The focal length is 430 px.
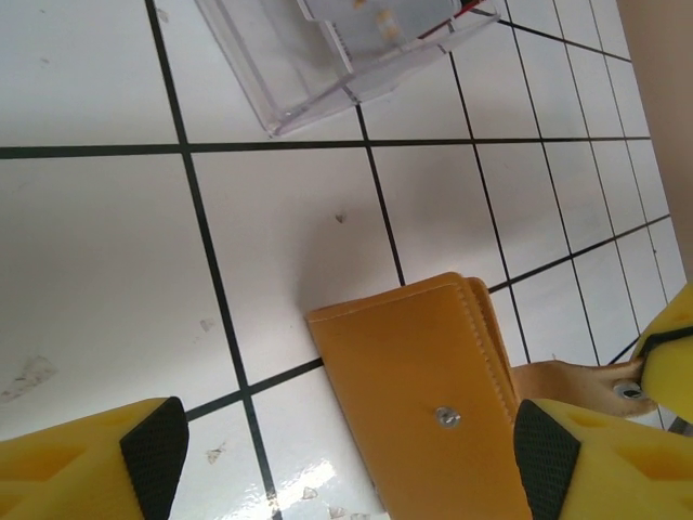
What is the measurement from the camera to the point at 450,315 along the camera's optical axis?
0.491 ft

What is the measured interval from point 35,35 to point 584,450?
0.195 m

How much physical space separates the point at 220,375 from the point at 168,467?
8.0 cm

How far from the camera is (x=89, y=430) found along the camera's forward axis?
74 millimetres

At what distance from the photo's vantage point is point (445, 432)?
6.51 inches

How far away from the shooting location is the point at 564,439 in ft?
0.241

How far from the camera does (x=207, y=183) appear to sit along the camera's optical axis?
17.3cm

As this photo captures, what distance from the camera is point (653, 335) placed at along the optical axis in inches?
4.72

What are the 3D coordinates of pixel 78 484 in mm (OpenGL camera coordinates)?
(-37, -31, -59)

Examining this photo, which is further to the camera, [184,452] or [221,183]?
[221,183]

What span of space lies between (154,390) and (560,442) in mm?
130

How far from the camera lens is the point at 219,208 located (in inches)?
6.90

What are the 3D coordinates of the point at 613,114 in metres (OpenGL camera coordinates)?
(0.299, 0.165, -0.471)

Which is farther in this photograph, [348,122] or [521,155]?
[521,155]

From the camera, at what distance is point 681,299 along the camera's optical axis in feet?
0.428

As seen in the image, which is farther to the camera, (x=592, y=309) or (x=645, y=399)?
(x=592, y=309)

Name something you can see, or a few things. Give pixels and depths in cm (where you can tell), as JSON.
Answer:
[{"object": "clear case", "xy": [325, 54]}, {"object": "card holder", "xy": [417, 402], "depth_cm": 16.7}]

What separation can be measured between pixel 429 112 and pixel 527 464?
0.747 ft
